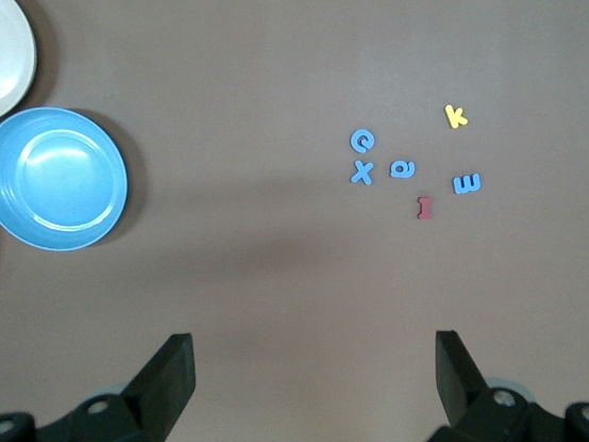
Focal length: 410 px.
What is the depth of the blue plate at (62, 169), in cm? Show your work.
Physical span ~ 19.5 cm
Edges: (63, 110), (63, 250)
Span in pixels = 250 - 110 = 140 px
Distance = focal length * physical span / span in pixels = 410 * 19.5 / 140 = 57.1 cm
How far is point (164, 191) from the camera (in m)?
0.584
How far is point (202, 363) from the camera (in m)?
0.622
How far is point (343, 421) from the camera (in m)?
0.637
